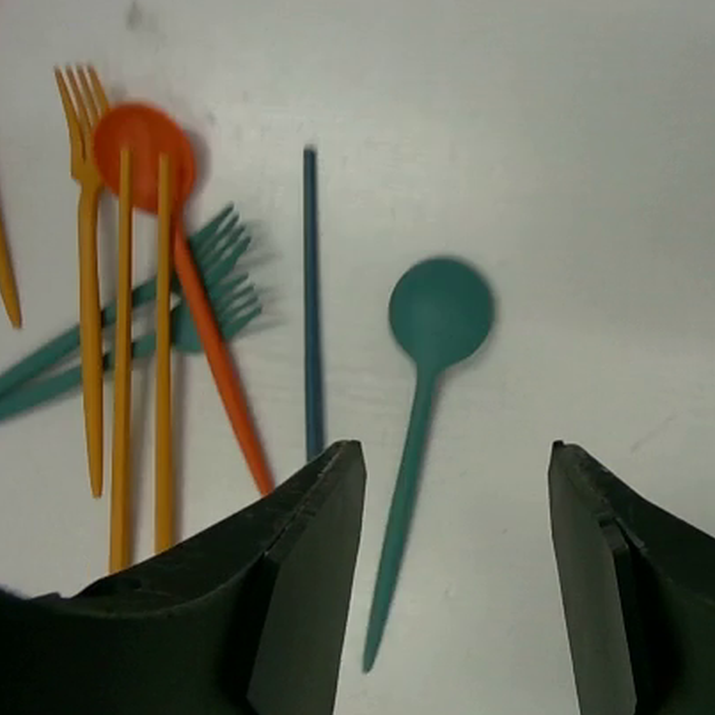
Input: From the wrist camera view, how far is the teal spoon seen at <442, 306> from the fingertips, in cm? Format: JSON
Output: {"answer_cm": 13.5}
